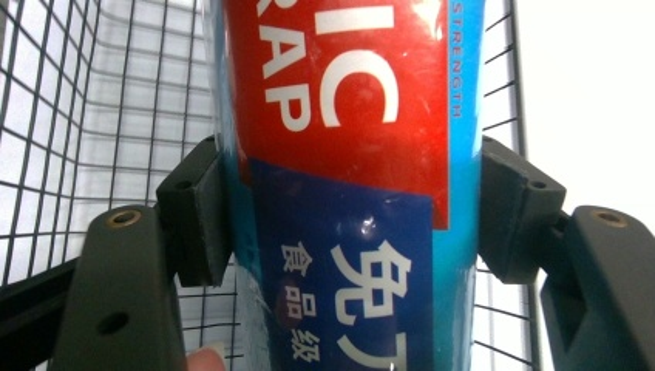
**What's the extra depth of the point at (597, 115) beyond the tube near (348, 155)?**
183 mm

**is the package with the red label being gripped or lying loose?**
being gripped

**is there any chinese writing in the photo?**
yes, there is

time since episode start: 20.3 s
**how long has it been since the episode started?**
it's been 20.3 seconds since the episode started.

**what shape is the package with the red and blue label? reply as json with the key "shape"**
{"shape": "cylinder"}

